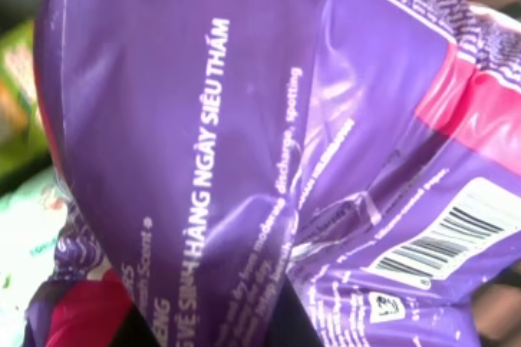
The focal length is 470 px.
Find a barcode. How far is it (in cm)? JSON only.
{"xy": [485, 212], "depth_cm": 9.9}
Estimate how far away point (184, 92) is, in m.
0.078
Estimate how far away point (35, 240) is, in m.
0.252
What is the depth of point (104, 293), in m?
0.088
